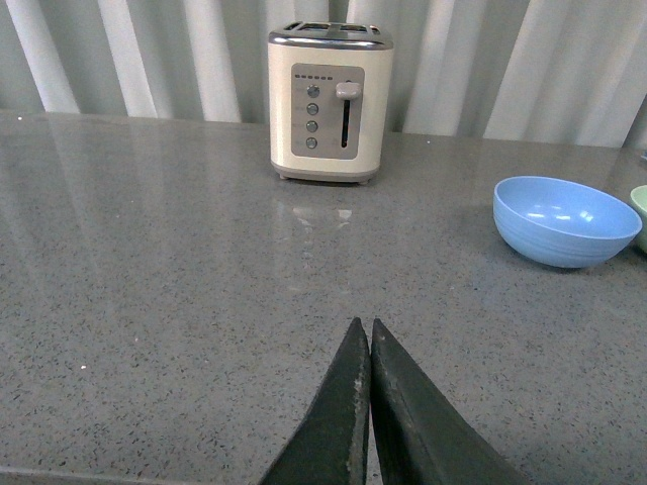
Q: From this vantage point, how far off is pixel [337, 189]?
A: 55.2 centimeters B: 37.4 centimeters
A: A
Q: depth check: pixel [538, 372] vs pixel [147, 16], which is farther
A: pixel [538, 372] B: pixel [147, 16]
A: B
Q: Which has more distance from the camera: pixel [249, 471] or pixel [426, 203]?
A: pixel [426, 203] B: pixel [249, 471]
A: A
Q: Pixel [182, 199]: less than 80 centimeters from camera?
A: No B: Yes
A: B
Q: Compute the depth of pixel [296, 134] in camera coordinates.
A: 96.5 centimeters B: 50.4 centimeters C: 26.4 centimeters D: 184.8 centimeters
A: B
